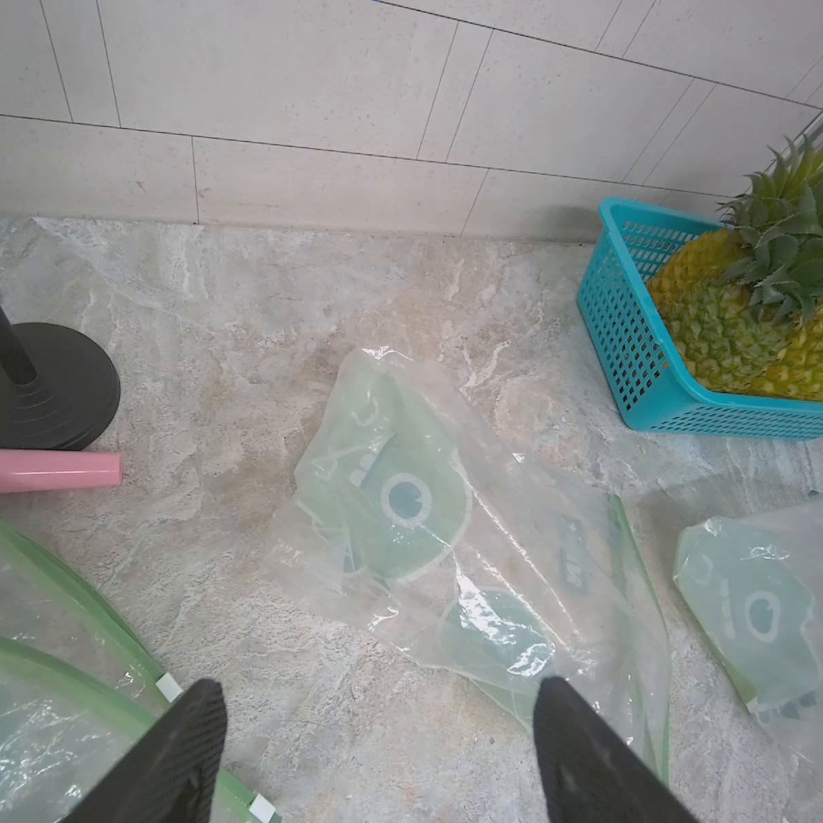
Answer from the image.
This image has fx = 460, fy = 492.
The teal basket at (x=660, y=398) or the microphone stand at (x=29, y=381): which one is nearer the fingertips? microphone stand
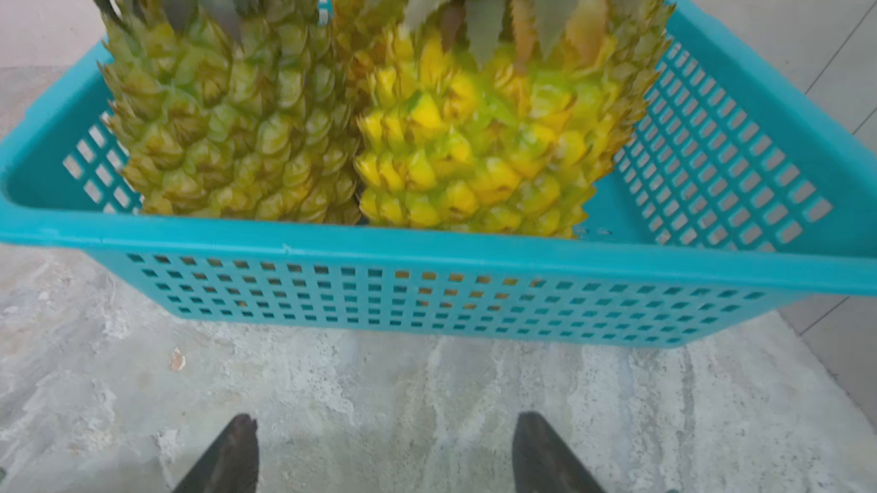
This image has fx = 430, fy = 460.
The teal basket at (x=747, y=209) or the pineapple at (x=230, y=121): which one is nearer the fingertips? pineapple
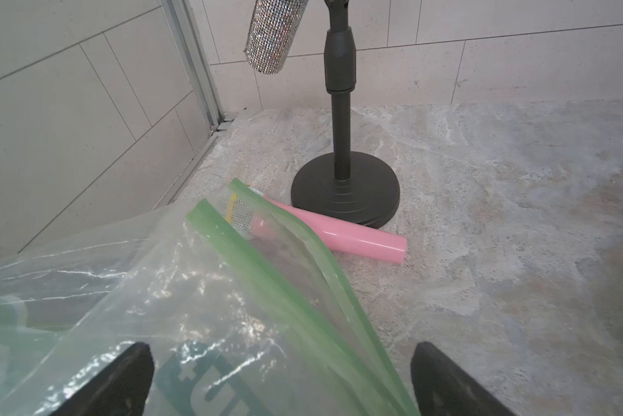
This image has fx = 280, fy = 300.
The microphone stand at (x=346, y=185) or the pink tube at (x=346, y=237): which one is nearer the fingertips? pink tube
